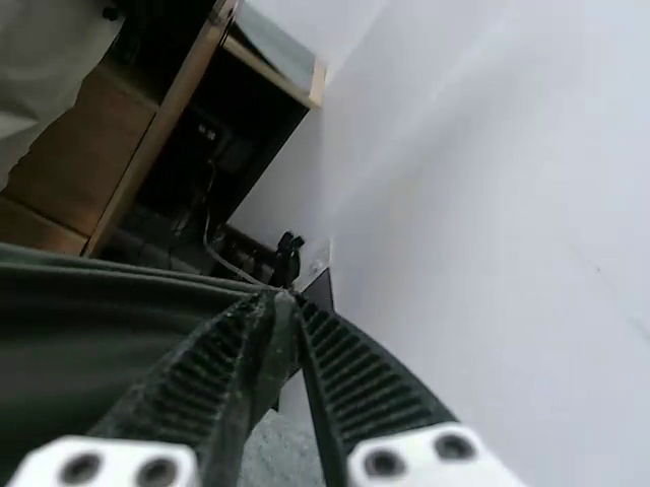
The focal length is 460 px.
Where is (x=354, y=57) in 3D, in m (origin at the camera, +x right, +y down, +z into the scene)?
(0.086, -0.431, 1.110)

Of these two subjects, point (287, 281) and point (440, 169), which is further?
point (287, 281)

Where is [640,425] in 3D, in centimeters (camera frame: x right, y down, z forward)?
(31.8, 18.7, 45.5)

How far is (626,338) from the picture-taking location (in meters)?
0.498

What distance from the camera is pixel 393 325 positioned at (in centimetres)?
82.2

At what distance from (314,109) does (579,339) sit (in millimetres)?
757

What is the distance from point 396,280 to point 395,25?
58.8 centimetres

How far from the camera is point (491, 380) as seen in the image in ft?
2.024

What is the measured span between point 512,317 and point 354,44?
0.794m

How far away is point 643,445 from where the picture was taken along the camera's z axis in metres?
0.446

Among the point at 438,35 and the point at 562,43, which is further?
the point at 438,35

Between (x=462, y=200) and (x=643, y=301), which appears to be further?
(x=462, y=200)

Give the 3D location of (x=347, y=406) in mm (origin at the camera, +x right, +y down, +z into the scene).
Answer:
(6, 33, 91)

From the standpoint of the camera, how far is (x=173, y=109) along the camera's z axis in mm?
793

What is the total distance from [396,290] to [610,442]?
0.431 m

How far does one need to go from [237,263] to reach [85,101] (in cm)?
66.5

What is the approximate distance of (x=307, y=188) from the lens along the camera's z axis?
122.7 cm

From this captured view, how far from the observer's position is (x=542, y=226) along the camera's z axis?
644 mm

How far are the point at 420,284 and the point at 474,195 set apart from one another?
0.587 ft

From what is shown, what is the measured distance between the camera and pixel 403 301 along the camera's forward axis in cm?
82.7

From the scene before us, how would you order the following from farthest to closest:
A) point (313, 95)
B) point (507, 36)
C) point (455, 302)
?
point (313, 95), point (507, 36), point (455, 302)

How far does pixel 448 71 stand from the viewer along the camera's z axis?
98.7cm

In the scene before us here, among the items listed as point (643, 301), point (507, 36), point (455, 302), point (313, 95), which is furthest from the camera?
point (313, 95)
